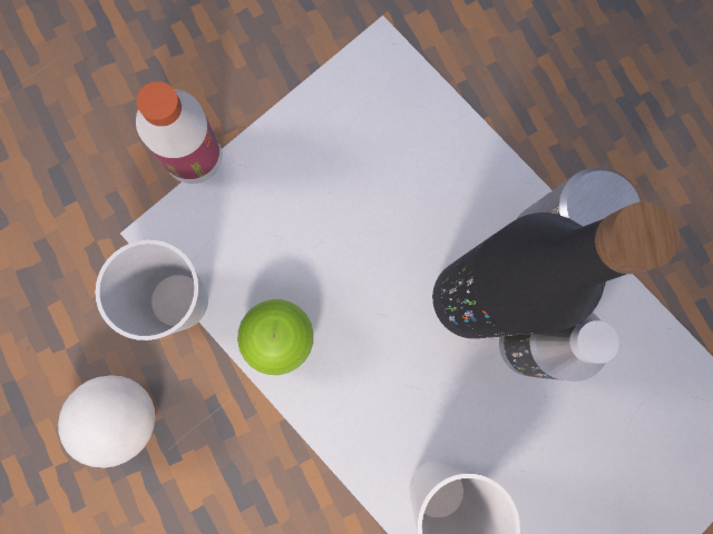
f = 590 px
distance from camera to the cup at (149, 290): 52.6 centimeters
camera depth of point (93, 431): 44.9 centimeters
depth reading for the bottle at (177, 132): 45.7 centimeters
closer one (point (608, 223), point (556, 327)): Point (608, 223)
point (262, 325) depth: 48.1 centimeters
point (101, 283) vs point (135, 378) nearer: Point (101, 283)
depth reading for point (498, 497): 43.7 centimeters
